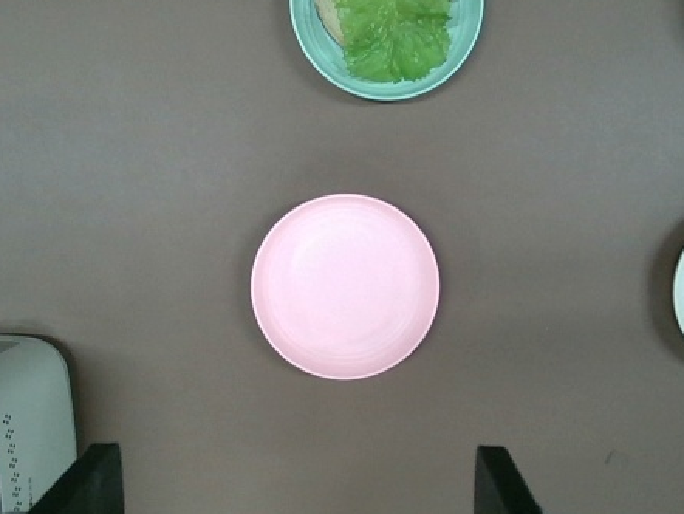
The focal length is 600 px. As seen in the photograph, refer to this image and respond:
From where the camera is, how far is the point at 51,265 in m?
0.645

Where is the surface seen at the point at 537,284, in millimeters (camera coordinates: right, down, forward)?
(218, 30, 669)

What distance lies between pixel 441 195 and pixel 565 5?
0.244m

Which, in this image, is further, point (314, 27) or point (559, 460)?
point (559, 460)

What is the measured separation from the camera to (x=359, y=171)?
652 millimetres

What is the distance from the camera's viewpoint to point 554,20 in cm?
64.6

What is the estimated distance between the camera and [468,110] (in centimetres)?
65.1

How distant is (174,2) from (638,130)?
0.521m

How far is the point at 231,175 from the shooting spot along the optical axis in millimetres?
646

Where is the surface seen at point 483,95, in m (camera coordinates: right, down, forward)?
(0.153, -0.175, 0.650)

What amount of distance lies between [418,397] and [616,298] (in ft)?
0.816

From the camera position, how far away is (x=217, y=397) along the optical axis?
66.6 cm

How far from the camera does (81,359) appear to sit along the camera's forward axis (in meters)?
0.656

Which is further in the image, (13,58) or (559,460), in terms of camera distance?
(559,460)

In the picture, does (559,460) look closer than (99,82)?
No

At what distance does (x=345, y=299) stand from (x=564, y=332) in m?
0.249

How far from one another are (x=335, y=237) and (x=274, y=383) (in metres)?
0.176

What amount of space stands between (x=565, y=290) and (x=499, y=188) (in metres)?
0.137

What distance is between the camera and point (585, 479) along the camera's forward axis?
69.0 centimetres

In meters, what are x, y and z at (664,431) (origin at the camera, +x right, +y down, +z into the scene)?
(0.371, 0.200, 0.689)

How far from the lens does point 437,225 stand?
660mm
